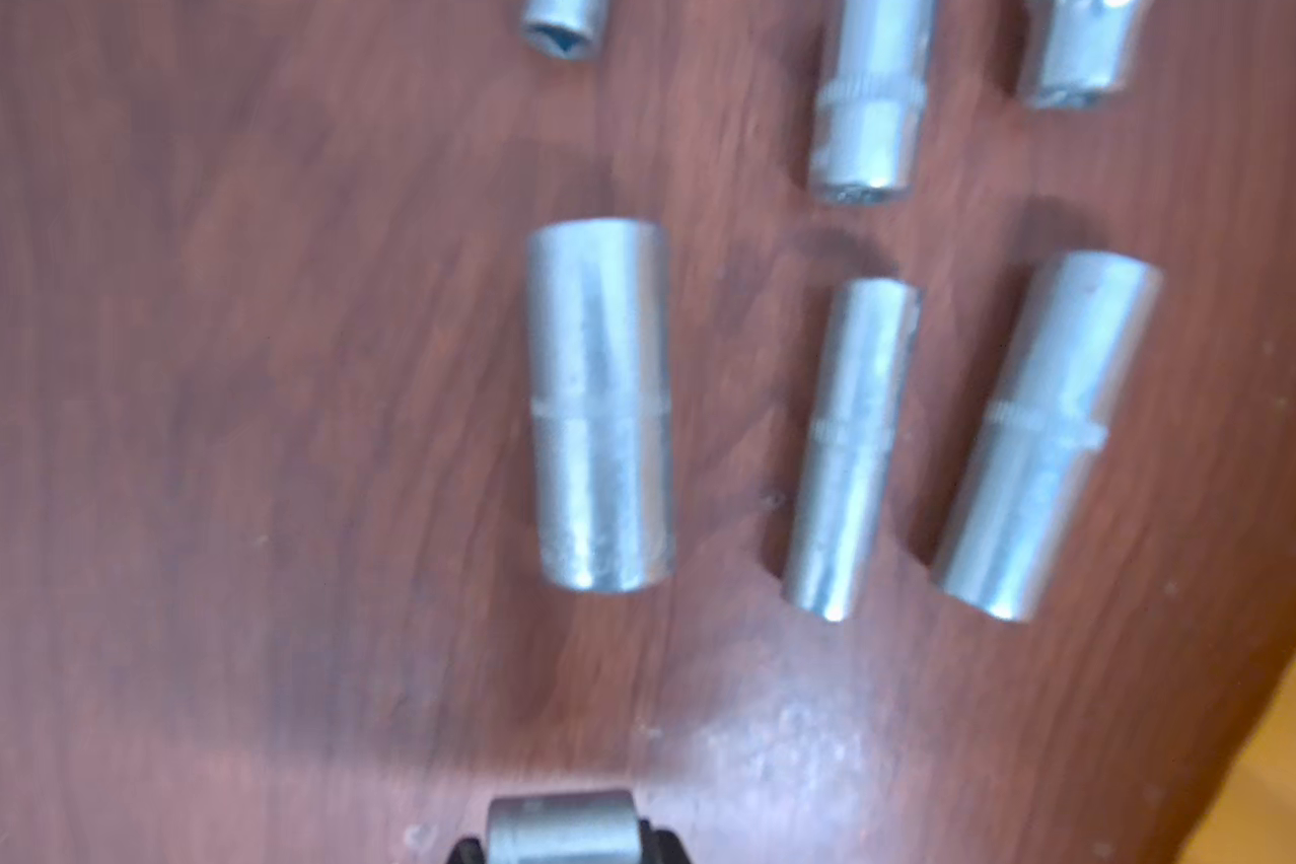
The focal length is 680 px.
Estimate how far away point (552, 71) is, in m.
0.100
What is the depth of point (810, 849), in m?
0.119
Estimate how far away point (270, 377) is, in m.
0.109
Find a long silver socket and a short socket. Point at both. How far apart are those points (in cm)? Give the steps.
Long silver socket: pixel (1094, 290), depth ≈ 9.0 cm
Short socket: pixel (871, 100), depth ≈ 8.8 cm
Gap in the image plane ≈ 3.8 cm
Depth gap = 9.0 - 8.8 = 0.2 cm
Distance = sqrt(gap in the image plane^2 + depth gap^2) = sqrt(3.8^2 + 0.2^2) = 3.8 cm
